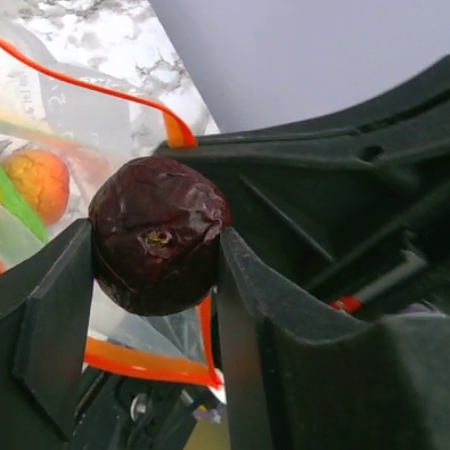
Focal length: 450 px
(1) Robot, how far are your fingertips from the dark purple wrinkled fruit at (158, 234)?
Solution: 2.0 centimeters
